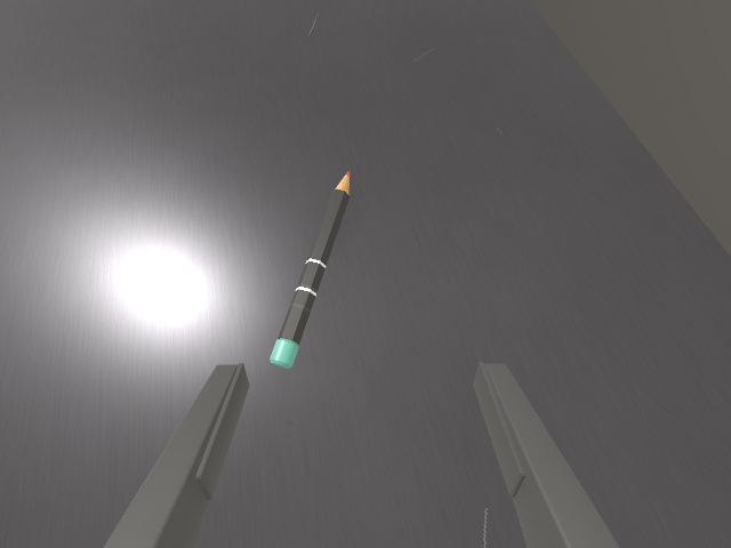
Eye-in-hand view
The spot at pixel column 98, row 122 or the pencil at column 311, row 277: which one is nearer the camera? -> the pencil at column 311, row 277
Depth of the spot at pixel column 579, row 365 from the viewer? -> 13 cm
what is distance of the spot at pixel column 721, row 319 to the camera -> 13 cm
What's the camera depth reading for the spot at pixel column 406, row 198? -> 16 cm
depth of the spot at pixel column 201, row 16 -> 21 cm
